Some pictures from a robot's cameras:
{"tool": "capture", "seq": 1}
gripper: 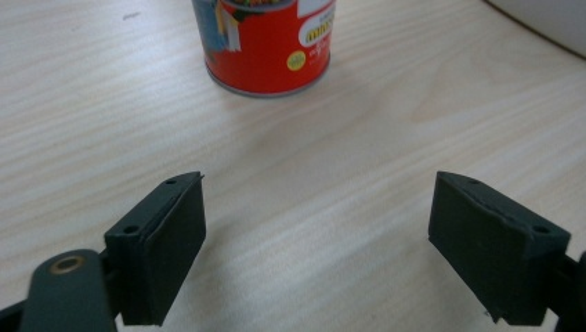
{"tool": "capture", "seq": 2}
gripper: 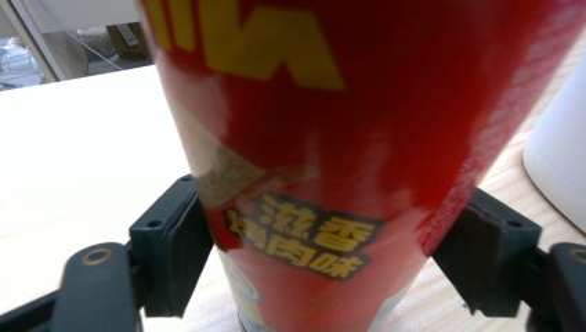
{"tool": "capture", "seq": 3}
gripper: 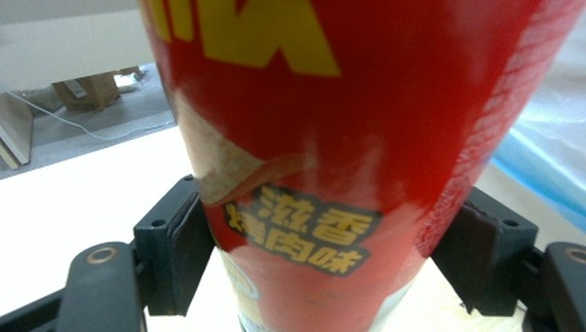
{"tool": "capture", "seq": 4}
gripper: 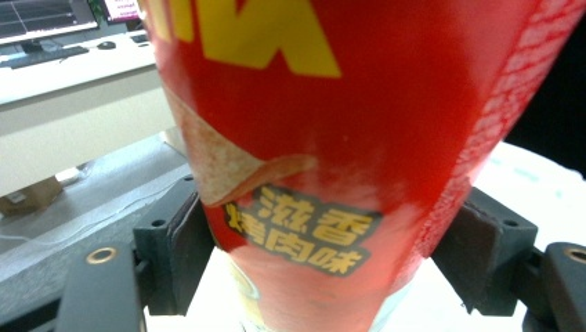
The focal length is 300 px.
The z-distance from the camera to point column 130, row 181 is 1.830 m.
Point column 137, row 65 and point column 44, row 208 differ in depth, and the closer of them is point column 137, row 65.
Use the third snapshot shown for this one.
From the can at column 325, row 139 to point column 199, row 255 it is 0.059 m.
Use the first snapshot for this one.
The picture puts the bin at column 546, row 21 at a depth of 0.177 m.
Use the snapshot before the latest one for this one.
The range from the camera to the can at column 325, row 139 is 0.042 m.
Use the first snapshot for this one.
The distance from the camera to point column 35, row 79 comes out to 0.154 m.
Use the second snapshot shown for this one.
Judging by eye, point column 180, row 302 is 0.074 m from the camera.
